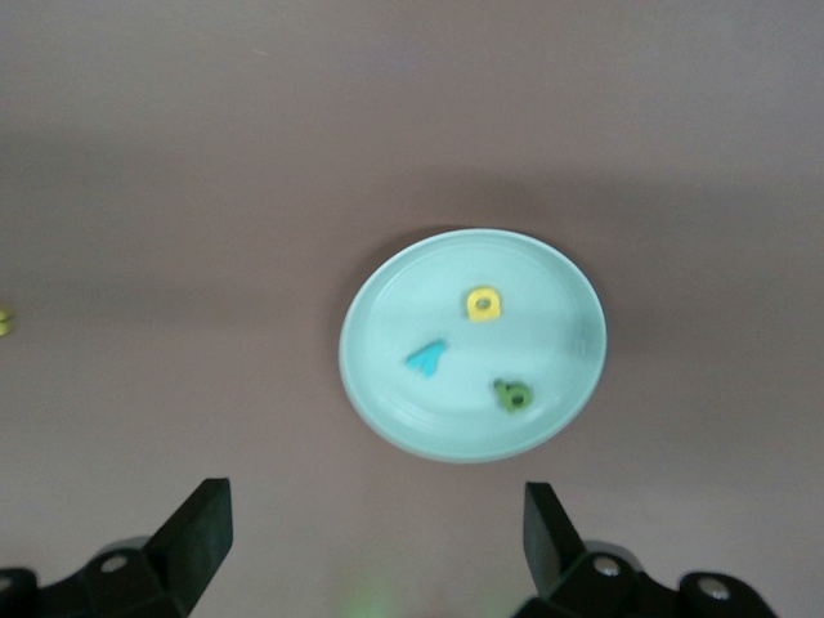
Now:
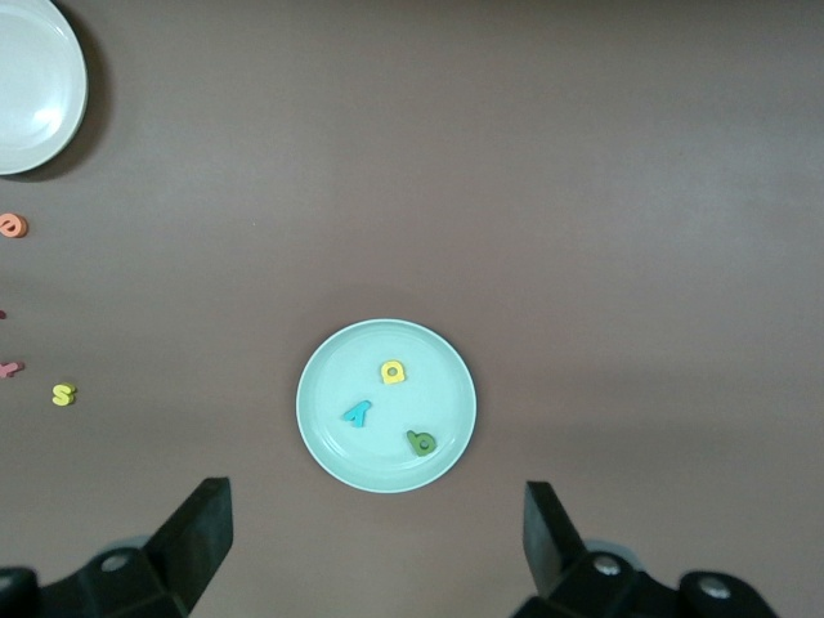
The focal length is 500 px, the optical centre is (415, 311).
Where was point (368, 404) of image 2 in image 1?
[444, 346]
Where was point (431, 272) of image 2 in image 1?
[560, 148]
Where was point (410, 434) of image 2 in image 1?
[499, 385]
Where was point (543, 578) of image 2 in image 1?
on the gripper
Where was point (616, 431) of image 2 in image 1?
[782, 387]
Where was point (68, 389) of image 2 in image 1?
[2, 315]
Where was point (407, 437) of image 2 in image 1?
[495, 389]
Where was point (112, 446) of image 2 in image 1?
[80, 389]
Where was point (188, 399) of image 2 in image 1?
[179, 332]
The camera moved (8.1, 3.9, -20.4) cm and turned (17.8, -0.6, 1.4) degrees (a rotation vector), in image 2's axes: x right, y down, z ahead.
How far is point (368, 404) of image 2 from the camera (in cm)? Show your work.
Match in image 1: (444, 346)
Lens distortion: small
With the camera's turn undone = (444, 346) rotated by (-17.8, 0.6, -1.4) degrees = (455, 510)
Disparity in y = 510 - 404 = 106 px
Pixels from centre = 510 - 311 = 199 px
Depth = (focal length · move down - pixels from centre · move ahead) / disparity = (500 · 3.9 - 199 · (-20.4)) / 106 = (1950 - (-4059.6)) / 106 = 6009.6 / 106 = 56.7 cm
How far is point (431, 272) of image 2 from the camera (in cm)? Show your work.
Match in image 1: (560, 148)
Lens distortion: small
With the camera's turn undone = (560, 148) rotated by (-17.8, 0.6, -1.4) degrees = (556, 305)
Disparity in x = 556 - 431 = 125 px
Pixels from centre = 556 - 415 = 141 px
Depth = (focal length · move right - pixels from centre · move ahead) / disparity = (500 · 8.1 - 141 · (-20.4)) / 125 = (4050 - (-2876.4)) / 125 = 6926.4 / 125 = 55.4 cm
